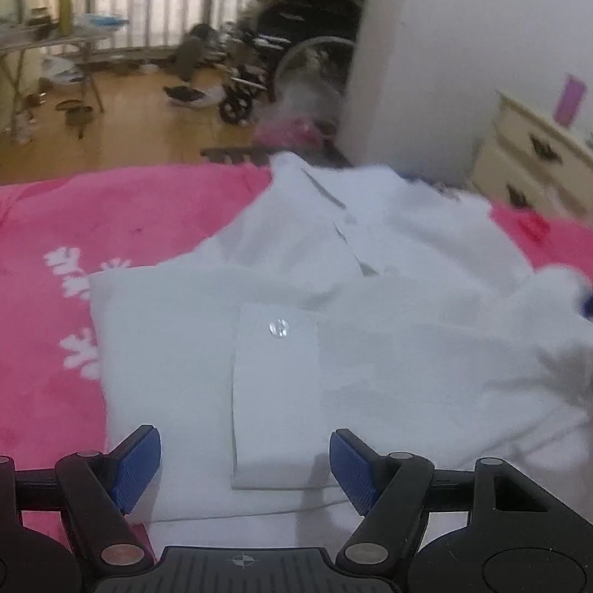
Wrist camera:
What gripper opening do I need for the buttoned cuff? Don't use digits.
Four centimetres.
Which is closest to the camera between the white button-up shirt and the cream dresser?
The white button-up shirt.
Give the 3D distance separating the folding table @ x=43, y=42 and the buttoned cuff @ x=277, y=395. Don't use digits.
One hundred sixty-three centimetres.
